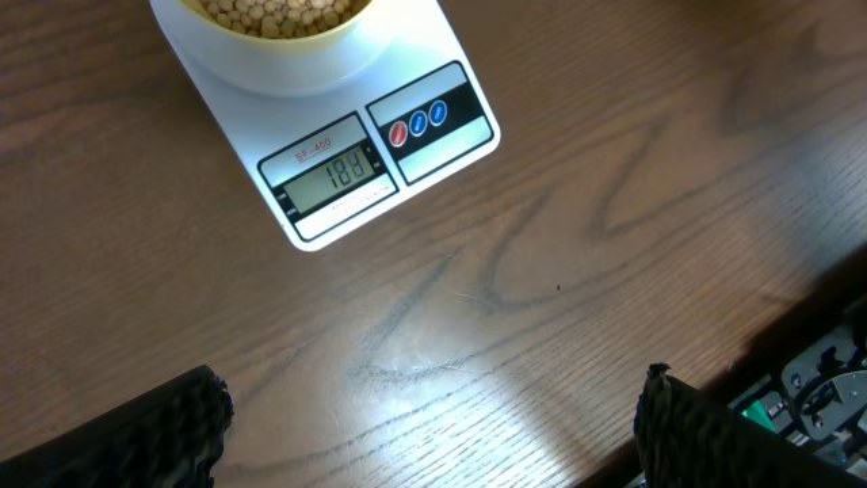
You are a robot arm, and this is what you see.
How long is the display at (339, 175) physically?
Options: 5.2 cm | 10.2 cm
5.2 cm
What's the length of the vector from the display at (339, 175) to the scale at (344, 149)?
1.6 cm
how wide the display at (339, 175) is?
2.0 cm
